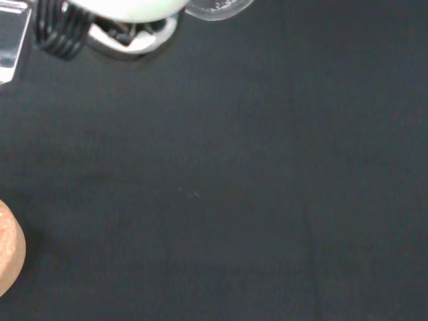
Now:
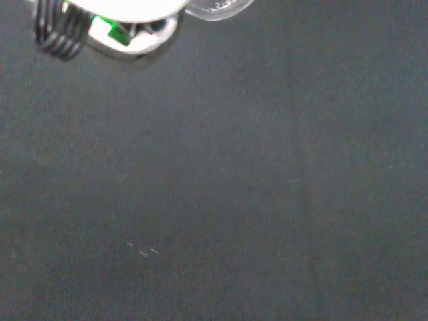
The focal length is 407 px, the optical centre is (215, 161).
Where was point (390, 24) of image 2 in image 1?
[365, 48]
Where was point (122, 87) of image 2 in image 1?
[171, 85]
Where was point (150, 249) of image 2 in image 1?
[193, 191]
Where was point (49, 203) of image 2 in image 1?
[125, 158]
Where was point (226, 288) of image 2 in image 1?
[246, 219]
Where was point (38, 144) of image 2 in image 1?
[116, 120]
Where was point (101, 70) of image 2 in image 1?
[156, 73]
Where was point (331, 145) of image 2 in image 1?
[320, 130]
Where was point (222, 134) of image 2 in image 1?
[242, 119]
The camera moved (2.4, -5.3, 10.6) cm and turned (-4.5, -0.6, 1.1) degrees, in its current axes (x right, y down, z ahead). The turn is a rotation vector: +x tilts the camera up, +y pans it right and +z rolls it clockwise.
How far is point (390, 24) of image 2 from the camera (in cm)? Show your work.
In image 1: (365, 48)
Lens distortion: small
Corrected for the turn = (365, 48) rotated by (4.5, 0.6, -1.1) degrees = (371, 9)
Parallax in x = 371 − 390 = -19 px
Pixels from centre = 371 − 215 = 156 px
Depth = (focal length × move right − pixels from centre × move ahead) ÷ parallax = (407 × 2.4 − 156 × 10.6) ÷ (-19) = (976.8 − 1653.6) ÷ (-19) = -676.8 ÷ (-19) = 35.6 cm
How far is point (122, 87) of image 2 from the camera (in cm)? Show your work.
In image 1: (171, 85)
Lens distortion: small
Corrected for the turn = (171, 85) rotated by (4.5, 0.6, -1.1) degrees = (173, 52)
Parallax in x = 173 − 122 = 51 px
Pixels from centre = 173 − 215 = -42 px
Depth = (focal length × move right − pixels from centre × move ahead) ÷ parallax = (407 × 2.4 − (-42) × 10.6) ÷ 51 = (976.8 − (-445.2)) ÷ 51 = 1422 ÷ 51 = 27.9 cm
